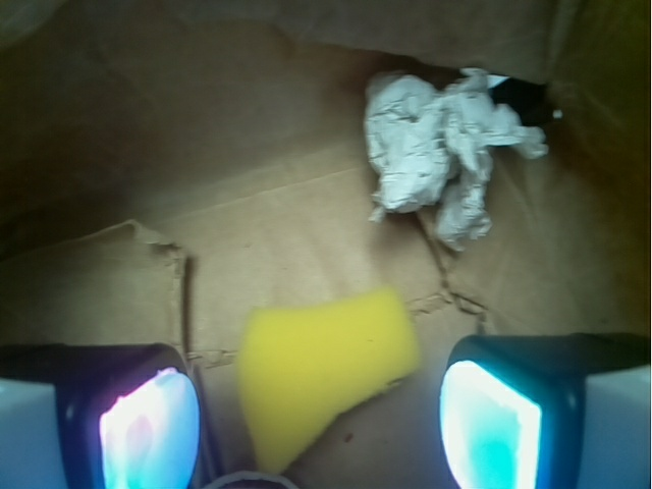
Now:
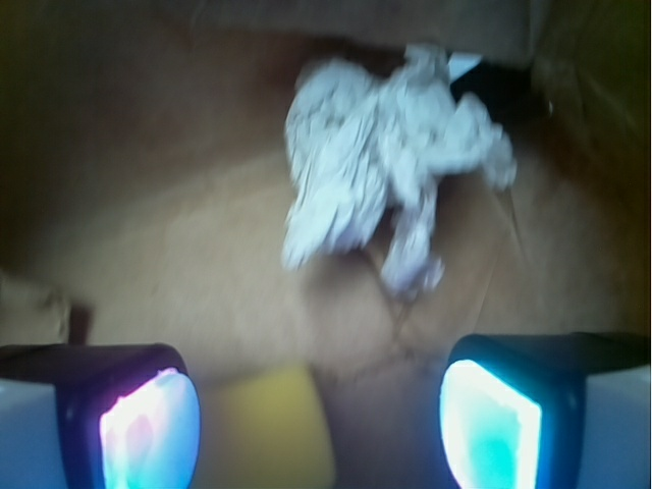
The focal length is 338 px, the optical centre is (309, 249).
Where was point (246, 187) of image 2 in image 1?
[320, 170]
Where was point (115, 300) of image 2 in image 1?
[217, 253]
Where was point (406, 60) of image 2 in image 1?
[462, 76]
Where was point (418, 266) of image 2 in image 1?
[471, 222]
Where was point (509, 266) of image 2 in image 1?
[526, 237]
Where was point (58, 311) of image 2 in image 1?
[167, 261]
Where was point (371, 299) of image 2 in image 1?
[421, 258]
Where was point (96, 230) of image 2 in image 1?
[198, 198]
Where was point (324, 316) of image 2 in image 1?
[386, 270]
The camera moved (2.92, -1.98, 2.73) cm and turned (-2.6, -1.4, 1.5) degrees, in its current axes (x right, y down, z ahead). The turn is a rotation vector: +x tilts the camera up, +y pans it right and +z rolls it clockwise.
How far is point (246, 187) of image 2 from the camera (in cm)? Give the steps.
Same point in image 1: (320, 170)
Lens distortion: small
Without the rotation = (320, 170) rotated by (2.6, 1.4, -1.5) degrees = (326, 153)
Shift in x = 326 − 246 = 80 px
Pixels from centre = 326 − 309 = 17 px
Depth = (focal length × move right − pixels from centre × move ahead) ÷ shift = (338 × 2.92 − 17 × 2.73) ÷ 80 = (986.96 − 46.41) ÷ 80 = 940.55 ÷ 80 = 11.8 cm
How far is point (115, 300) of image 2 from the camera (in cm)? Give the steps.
Same point in image 1: (217, 253)
Lens distortion: small
Without the rotation = (217, 253) rotated by (2.6, 1.4, -1.5) degrees = (226, 240)
Shift in x = 226 − 115 = 111 px
Pixels from centre = 226 − 309 = -83 px
Depth = (focal length × move right − pixels from centre × move ahead) ÷ shift = (338 × 2.92 − (-83) × 2.73) ÷ 111 = (986.96 − (-226.59)) ÷ 111 = 1213.55 ÷ 111 = 10.9 cm
